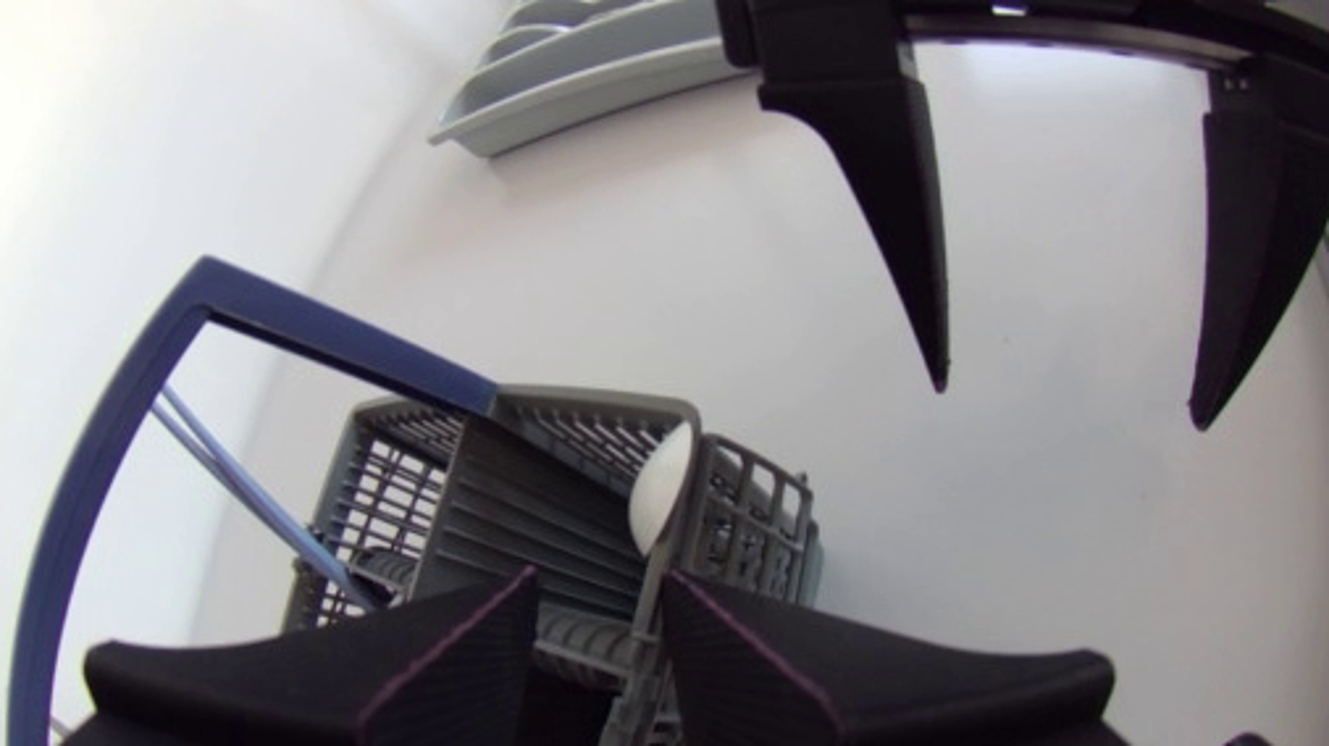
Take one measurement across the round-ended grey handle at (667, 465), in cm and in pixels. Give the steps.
Real size ≈ 2.8 cm
Opposite edges: (634, 542), (687, 422)
Size in pixels = √((687 - 634)² + (542 - 422)²) = 131 px
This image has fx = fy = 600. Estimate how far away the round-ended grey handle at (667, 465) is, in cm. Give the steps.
Distance from the camera = focal length · real size / size in pixels = 600 · 2.8 / 131 = 12.8 cm
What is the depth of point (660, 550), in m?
0.120
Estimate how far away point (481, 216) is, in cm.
46.8
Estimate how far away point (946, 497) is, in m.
0.188
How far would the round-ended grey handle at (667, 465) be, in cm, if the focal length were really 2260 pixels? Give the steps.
Distance from the camera = focal length · real size / size in pixels = 2260 · 2.8 / 131 = 48.3 cm
